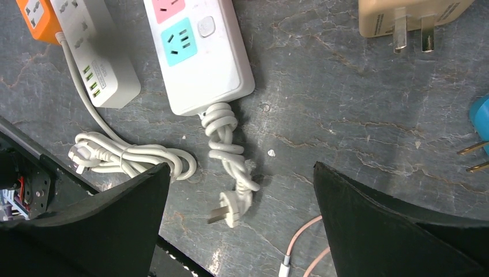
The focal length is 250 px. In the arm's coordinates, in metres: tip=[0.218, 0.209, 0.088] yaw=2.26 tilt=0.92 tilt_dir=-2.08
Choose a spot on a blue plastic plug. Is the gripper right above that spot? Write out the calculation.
Blue plastic plug: at (479, 109)
Spot straight below the gripper: (280, 154)
Offset right in the image ≈ 0.130 m
Offset up in the image ≈ 0.035 m
Image right, in the arm's axes = (cos(yaw), sin(yaw)) = (cos(2.26), sin(2.26)) = (-0.636, 0.772)
Image up, in the arm's axes = (-sin(yaw), cos(yaw)) = (-0.772, -0.636)
Move = offset right · image right + offset up · image up = 0.130 · (-0.636, 0.772) + 0.035 · (-0.772, -0.636) = (-0.110, 0.078) m
Target = tip + move = (0.218, 0.209) + (-0.110, 0.078) = (0.108, 0.287) m
Length of the move = √((-0.110)² + 0.078²) = 0.135 m
Lined up (within 0.02 m)? 0.135 ≥ 0.02, so no
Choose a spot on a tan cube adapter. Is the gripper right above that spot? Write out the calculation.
Tan cube adapter: at (387, 17)
Spot straight below the gripper: (280, 154)
Offset right in the image ≈ 0.077 m
Offset up in the image ≈ 0.089 m
Image right, in the arm's axes = (cos(yaw), sin(yaw)) = (cos(2.26), sin(2.26)) = (-0.636, 0.772)
Image up, in the arm's axes = (-sin(yaw), cos(yaw)) = (-0.772, -0.636)
Move = offset right · image right + offset up · image up = 0.077 · (-0.636, 0.772) + 0.089 · (-0.772, -0.636) = (-0.118, 0.003) m
Target = tip + move = (0.218, 0.209) + (-0.118, 0.003) = (0.100, 0.212) m
Length of the move = √((-0.118)² + 0.003²) = 0.118 m
Lined up (within 0.02 m)? 0.118 ≥ 0.02, so no
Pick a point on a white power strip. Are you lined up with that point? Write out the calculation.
White power strip: at (111, 82)
Spot straight below the gripper: (280, 154)
Offset right in the image ≈ -0.176 m
Offset up in the image ≈ 0.073 m
Image right, in the arm's axes = (cos(yaw), sin(yaw)) = (cos(2.26), sin(2.26)) = (-0.636, 0.772)
Image up, in the arm's axes = (-sin(yaw), cos(yaw)) = (-0.772, -0.636)
Move = offset right · image right + offset up · image up = -0.176 · (-0.636, 0.772) + 0.073 · (-0.772, -0.636) = (0.056, -0.182) m
Target = tip + move = (0.218, 0.209) + (0.056, -0.182) = (0.274, 0.027) m
Length of the move = √(0.056² + (-0.182)²) = 0.190 m
Lined up (within 0.02 m)? 0.190 ≥ 0.02, so no
